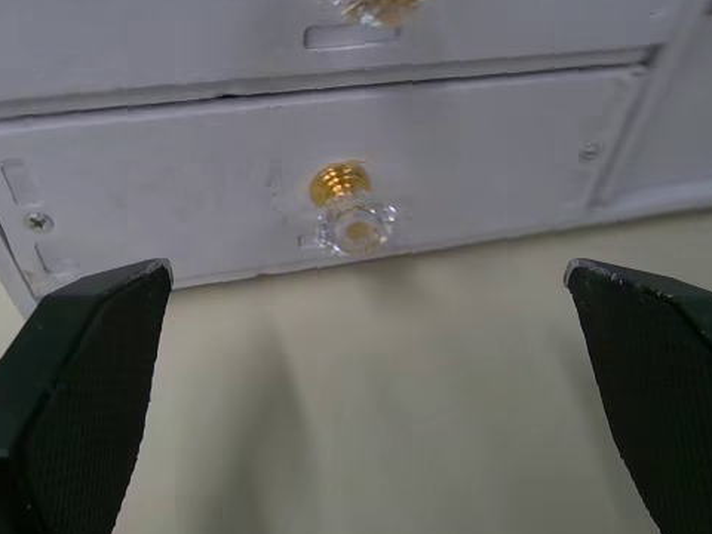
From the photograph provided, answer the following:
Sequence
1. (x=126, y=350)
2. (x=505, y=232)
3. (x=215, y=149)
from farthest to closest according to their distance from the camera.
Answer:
1. (x=505, y=232)
2. (x=215, y=149)
3. (x=126, y=350)

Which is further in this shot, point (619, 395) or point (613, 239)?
point (613, 239)

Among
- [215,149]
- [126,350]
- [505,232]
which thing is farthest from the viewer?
[505,232]

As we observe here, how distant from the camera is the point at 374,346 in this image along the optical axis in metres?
0.152

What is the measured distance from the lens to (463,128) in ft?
0.429

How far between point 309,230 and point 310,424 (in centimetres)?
4.6

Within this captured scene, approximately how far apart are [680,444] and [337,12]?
0.084 metres

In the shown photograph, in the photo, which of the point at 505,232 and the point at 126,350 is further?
the point at 505,232

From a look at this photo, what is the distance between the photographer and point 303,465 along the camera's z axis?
0.429ft

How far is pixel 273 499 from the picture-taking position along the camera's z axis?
0.125m

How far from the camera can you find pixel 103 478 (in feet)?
0.228

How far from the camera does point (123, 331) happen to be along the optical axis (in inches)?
3.01

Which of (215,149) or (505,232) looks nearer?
(215,149)

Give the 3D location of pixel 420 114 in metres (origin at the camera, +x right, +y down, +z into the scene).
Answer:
(0.014, -0.033, 0.124)

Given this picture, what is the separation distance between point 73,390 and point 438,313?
0.366 feet

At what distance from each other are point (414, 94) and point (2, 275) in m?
0.101

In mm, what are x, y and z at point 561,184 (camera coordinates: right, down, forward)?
(54, -22, 155)

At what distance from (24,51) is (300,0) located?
48mm

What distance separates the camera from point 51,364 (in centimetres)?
6.1

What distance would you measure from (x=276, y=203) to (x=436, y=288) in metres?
0.057

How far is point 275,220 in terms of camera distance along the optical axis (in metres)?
0.137

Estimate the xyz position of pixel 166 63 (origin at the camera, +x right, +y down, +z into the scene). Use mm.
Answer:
(-34, -36, 100)

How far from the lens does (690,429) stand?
73 mm
